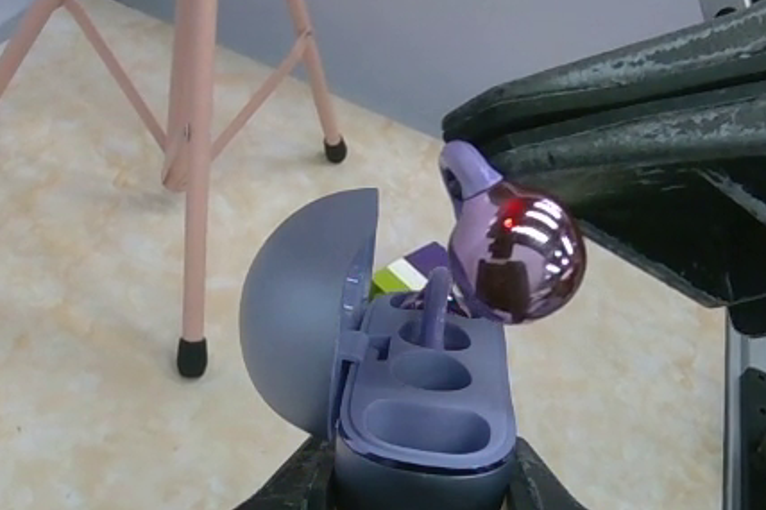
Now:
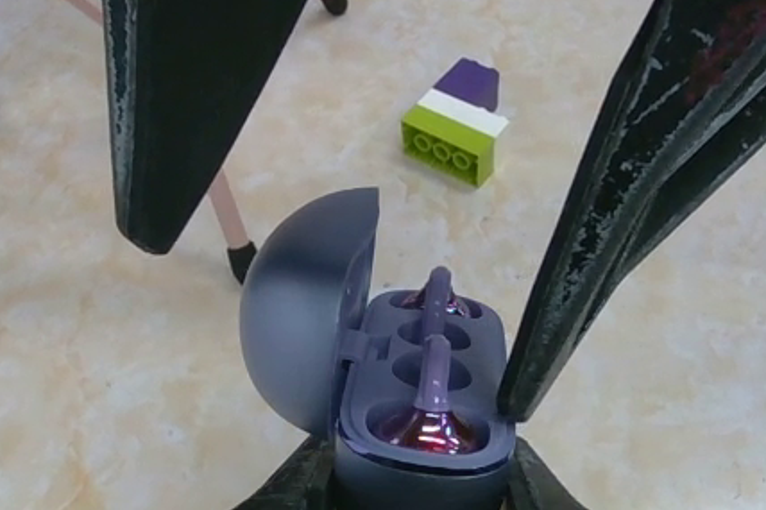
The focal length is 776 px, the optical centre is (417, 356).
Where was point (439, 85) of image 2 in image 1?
[408, 257]
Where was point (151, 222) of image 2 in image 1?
moved
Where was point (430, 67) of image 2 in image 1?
[401, 236]
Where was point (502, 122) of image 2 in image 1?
hidden
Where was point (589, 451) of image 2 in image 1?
out of view
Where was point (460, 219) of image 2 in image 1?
hidden
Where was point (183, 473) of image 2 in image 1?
out of view
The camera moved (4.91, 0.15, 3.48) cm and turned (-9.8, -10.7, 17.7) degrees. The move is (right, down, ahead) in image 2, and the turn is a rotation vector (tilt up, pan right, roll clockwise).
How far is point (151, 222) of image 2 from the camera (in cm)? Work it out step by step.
Same point in image 1: it moved, so can't triangulate
Depth: about 13.0 cm
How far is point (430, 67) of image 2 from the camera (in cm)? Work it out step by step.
Same point in image 1: (401, 236)
Lens distortion: small
Without the rotation = (401, 236) rotated by (9.8, 10.7, -17.7) degrees = (488, 83)
Shift in x = 488 - 430 = 58 px
Pixels from centre = 488 - 417 = 71 px
Depth = (focal length * move right - pixels from centre * move ahead) / shift = (776 * 4.91 - 71 * 3.48) / 58 = (3810.16 - 247.08) / 58 = 3563.08 / 58 = 61.4 cm
